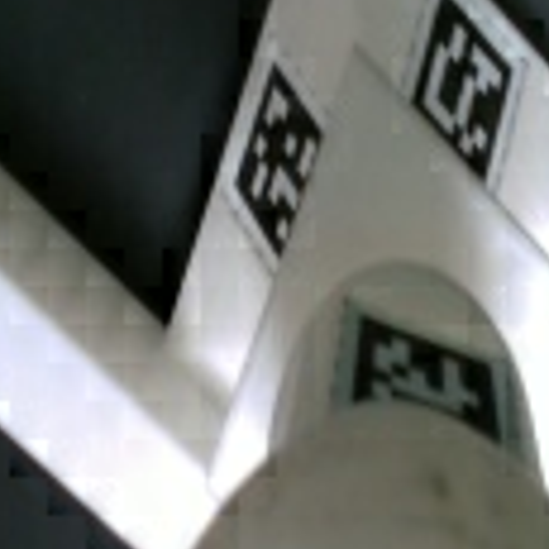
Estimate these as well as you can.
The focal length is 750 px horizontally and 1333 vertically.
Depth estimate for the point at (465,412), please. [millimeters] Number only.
101
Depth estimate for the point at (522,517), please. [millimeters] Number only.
65
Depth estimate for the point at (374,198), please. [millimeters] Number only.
132
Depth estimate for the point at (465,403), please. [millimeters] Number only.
103
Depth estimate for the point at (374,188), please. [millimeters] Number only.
132
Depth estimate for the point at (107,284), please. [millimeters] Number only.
201
